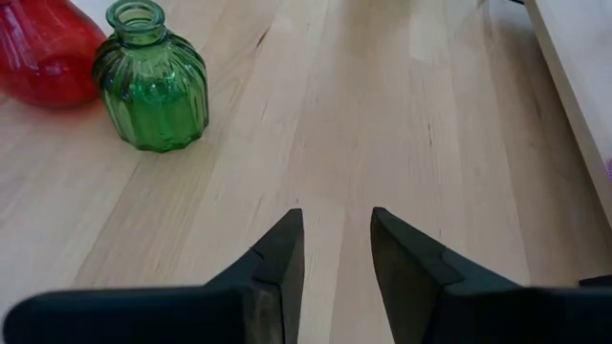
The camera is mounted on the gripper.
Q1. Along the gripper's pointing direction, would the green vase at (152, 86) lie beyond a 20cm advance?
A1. no

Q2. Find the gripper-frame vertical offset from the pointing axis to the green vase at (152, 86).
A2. 4.0cm up

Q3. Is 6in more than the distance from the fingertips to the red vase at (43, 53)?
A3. no

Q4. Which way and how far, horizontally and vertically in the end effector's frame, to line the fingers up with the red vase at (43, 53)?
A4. 16.6cm left, 5.8cm up

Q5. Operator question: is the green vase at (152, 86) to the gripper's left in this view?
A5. yes

